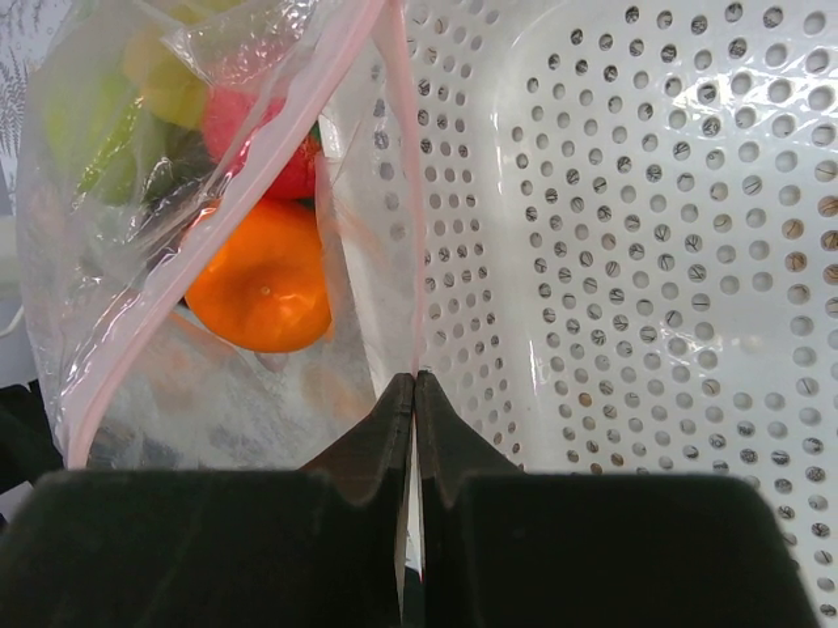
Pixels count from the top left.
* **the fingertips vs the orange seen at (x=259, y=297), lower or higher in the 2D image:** lower
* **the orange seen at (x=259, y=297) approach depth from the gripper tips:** 9.0 cm
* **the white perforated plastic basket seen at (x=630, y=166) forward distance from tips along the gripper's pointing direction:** 10.2 cm
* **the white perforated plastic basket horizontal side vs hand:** right
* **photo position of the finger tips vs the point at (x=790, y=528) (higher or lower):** higher
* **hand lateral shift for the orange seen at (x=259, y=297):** 7.8 cm to the left
